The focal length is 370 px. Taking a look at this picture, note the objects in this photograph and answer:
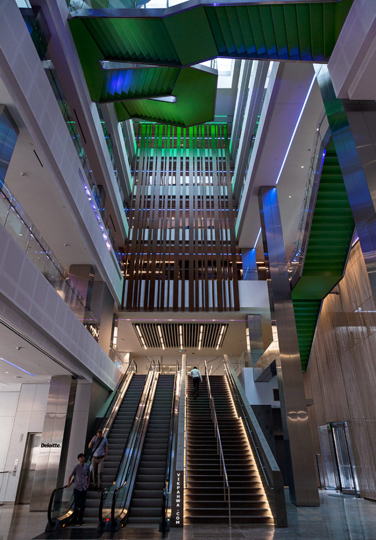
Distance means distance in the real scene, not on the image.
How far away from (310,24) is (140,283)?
1366cm

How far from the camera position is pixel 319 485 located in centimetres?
1467

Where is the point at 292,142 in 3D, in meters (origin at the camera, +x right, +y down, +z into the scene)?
(3.70, -4.51, 13.17)

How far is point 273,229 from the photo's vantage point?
14055 millimetres

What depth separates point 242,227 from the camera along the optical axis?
18641 millimetres

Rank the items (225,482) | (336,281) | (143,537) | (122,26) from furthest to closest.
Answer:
(336,281) → (122,26) → (225,482) → (143,537)

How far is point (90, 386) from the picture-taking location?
12469 mm

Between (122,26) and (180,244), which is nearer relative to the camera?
(122,26)

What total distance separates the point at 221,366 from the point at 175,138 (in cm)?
1506

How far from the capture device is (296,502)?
974 cm

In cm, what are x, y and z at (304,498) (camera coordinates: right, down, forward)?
(304, 595, 970)

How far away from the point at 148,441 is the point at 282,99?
10806mm

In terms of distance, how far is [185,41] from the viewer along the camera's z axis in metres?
9.35

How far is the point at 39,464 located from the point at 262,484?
6.16 metres

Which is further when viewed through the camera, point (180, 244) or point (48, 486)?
point (180, 244)

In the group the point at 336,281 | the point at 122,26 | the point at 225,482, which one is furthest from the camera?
the point at 336,281

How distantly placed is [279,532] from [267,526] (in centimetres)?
75

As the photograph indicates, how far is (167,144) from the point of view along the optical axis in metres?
23.4

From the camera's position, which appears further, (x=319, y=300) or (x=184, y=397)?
(x=319, y=300)

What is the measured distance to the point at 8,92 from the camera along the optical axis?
661cm

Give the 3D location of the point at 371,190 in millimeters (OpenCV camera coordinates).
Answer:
(2752, -1192, 5590)

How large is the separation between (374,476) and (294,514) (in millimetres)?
2782

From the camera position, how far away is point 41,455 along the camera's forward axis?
10.4m
